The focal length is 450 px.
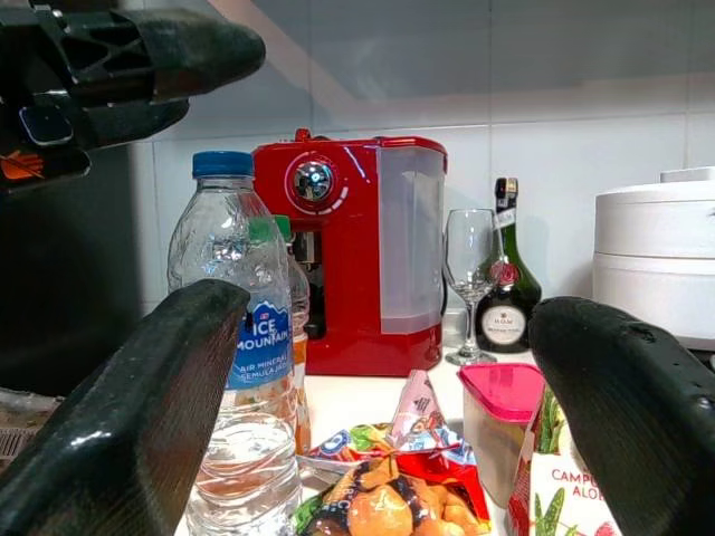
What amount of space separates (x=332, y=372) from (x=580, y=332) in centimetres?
48.0

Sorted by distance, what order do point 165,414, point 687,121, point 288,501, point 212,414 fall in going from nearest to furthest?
1. point 165,414
2. point 212,414
3. point 288,501
4. point 687,121

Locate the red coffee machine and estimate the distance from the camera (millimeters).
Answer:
[354,257], 527 millimeters

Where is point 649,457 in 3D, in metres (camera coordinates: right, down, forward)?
(0.043, 0.029, 0.065)

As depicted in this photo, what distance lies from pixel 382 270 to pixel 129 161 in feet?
1.595

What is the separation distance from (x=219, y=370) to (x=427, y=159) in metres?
0.487

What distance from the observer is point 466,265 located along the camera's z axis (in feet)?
1.982

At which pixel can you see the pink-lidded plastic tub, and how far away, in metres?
(503, 420), 0.265 metres

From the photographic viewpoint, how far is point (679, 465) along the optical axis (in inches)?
2.36

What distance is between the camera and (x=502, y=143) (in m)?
0.690

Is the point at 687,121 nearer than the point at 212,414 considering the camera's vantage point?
No

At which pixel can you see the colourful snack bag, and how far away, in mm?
(390, 479), 241 mm

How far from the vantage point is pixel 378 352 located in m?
0.529

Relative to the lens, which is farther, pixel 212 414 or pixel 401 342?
pixel 401 342

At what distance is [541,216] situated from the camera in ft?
2.259

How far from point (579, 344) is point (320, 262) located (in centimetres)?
51.5

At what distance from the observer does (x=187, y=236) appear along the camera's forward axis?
8.89 inches

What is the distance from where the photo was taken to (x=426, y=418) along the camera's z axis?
30.2 cm

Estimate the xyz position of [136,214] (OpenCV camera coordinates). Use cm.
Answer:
(-37.2, -7.9, 75.6)

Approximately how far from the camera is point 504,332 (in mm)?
600
